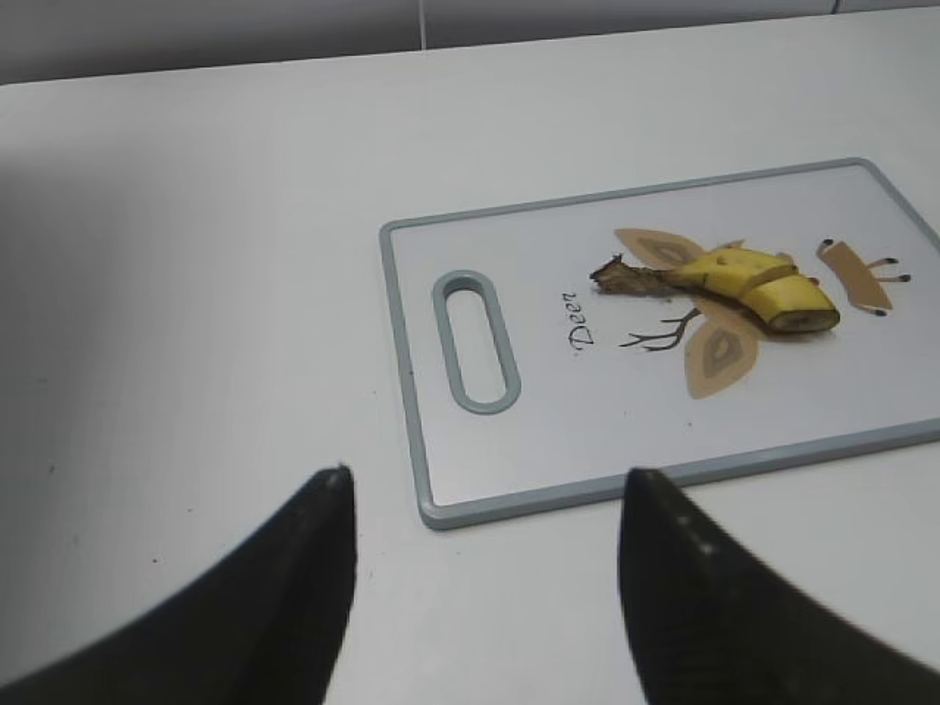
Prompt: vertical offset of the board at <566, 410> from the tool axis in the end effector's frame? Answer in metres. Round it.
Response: The gripper's vertical error to the board at <566, 410>, expressed in its own frame, is 0.11 metres down.

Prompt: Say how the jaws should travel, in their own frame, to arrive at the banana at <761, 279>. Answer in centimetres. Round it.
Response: Shift 16 centimetres to the right, 5 centimetres down and 31 centimetres forward.

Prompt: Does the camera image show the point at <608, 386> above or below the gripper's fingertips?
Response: The point at <608, 386> appears above the gripper's fingertips in the camera image.

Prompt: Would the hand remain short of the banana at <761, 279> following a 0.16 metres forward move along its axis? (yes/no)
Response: yes

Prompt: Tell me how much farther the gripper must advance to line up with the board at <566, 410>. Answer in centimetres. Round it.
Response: 26 centimetres from the fingertips.

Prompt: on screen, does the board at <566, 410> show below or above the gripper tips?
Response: The board at <566, 410> appears above the gripper tips in the photo.

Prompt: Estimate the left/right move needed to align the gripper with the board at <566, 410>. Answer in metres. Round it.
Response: That's 0.05 metres to the right.

